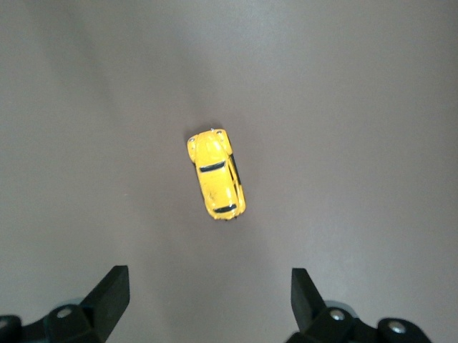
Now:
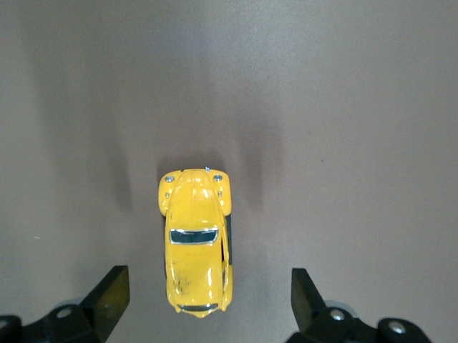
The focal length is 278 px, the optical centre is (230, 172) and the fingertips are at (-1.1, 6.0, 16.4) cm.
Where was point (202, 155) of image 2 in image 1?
[208, 123]
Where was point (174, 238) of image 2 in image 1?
[202, 170]
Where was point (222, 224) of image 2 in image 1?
[227, 158]
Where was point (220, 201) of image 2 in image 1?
[223, 145]
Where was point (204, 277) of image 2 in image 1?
[223, 188]
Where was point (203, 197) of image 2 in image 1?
[213, 145]
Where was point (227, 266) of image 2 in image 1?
[237, 183]
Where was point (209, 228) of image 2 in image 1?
[220, 161]
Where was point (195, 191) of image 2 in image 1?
[207, 143]
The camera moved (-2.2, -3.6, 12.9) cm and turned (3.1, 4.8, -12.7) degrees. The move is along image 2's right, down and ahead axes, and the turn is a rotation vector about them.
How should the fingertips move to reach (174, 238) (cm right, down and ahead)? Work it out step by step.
Same point in image 1: (202, 170)
Lens distortion: small
Corrected for the turn = (202, 170) rotated by (-3.1, -4.8, 12.7) degrees = (178, 176)
Shift in y = 176 - 238 = -62 px
Pixels from centre = 176 - 172 = 4 px
Depth = (focal length * move down - pixels from centre * move ahead) / shift = (278 * (-3.6) - 4 * 12.9) / (-62) = (-1000.8 - 51.6) / (-62) = -1052.4 / (-62) = 17.0 cm
Right of the camera = (x - centre x) * depth / focal length = (174 - 230) * 17.0 / 278 = -3.4 cm
Down from the camera = (y - centre y) * depth / focal length = (238 - 172) * 17.0 / 278 = 4.0 cm
From the fingertips = (right, down, depth) - fingertips = (-3.4, 4.0, 17.0) - (-1.1, 6.0, 16.4) = (-2.3, -2.0, 0.6) cm
Between the fingers? no
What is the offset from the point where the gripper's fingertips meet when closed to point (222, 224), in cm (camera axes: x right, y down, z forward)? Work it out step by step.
Same point in image 1: (227, 158)
Lens distortion: small
Corrected for the turn = (227, 158) rotated by (-3.1, -4.8, 12.7) degrees = (205, 170)
Shift in y = 170 - 224 = -54 px
Pixels from centre = 170 - 172 = -2 px
Depth = (focal length * move down - pixels from centre * move ahead) / shift = (278 * (-3.6) - (-2) * 12.9) / (-54) = (-1000.8 - (-25.8)) / (-54) = -975 / (-54) = 18.1 cm
Right of the camera = (x - centre x) * depth / focal length = (222 - 230) * 18.1 / 278 = -0.5 cm
Down from the camera = (y - centre y) * depth / focal length = (224 - 172) * 18.1 / 278 = 3.4 cm
From the fingertips = (right, down, depth) - fingertips = (-0.5, 3.4, 18.1) - (-1.1, 6.0, 16.4) = (0.6, -2.6, 1.7) cm
Between the fingers? no
